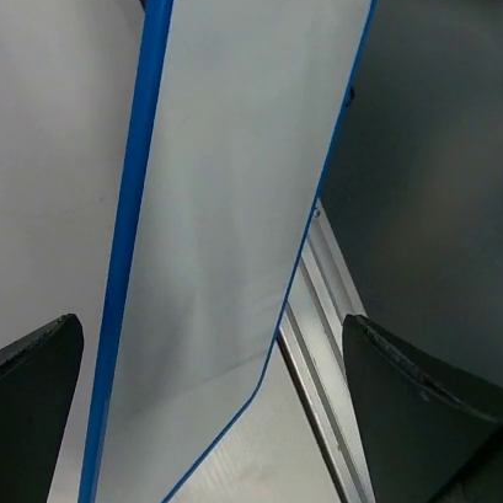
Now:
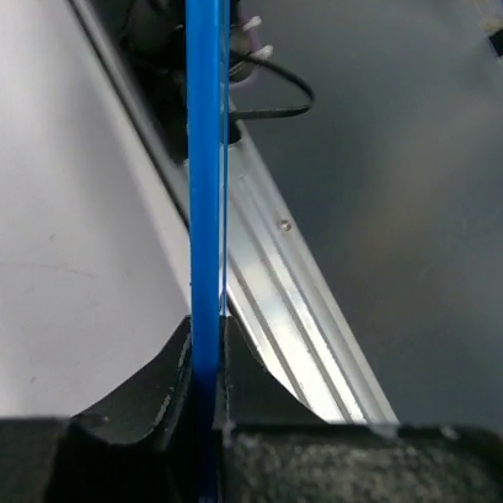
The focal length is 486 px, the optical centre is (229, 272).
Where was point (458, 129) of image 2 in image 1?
[496, 138]
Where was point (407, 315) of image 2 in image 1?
[425, 310]
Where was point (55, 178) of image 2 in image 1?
[109, 147]
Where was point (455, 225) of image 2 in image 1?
[483, 231]
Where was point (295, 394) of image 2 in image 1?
[309, 369]
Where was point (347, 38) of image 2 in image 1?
[395, 41]
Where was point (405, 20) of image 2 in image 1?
[455, 27]
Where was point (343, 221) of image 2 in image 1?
[372, 215]
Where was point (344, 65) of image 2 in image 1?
[389, 67]
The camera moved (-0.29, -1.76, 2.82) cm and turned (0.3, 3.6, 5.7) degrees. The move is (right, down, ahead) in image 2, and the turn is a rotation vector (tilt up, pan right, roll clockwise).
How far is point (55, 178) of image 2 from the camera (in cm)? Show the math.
Match in image 1: (109, 147)
Lens distortion: small
Without the rotation = (109, 147) rotated by (-0.3, -3.6, -5.7) degrees = (64, 162)
Shift in y = 162 − 178 = -16 px
Pixels from centre = 162 − 272 = -110 px
Depth = (focal length × move down − pixels from centre × move ahead) / shift = (486 × (-1.76) − (-110) × 2.82) / (-16) = (-855.36 − (-310.2)) / (-16) = -545.16 / (-16) = 34.1 cm
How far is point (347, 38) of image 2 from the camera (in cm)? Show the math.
Match in image 1: (395, 41)
Lens distortion: small
Without the rotation = (395, 41) rotated by (-0.3, -3.6, -5.7) degrees = (338, 35)
Shift in x = 338 − 347 = -9 px, too small to triangulate
Estimated depth ≈ 50.7 cm
